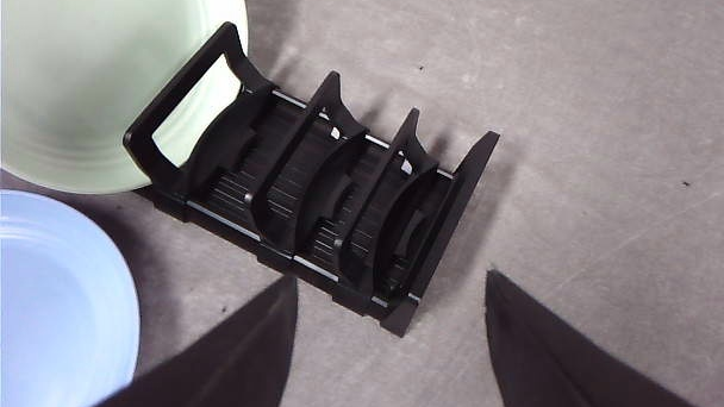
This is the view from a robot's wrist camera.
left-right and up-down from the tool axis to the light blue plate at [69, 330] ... 18.4 centimeters to the left; 13.0 centimeters down
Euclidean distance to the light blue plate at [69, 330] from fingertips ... 27.0 centimeters
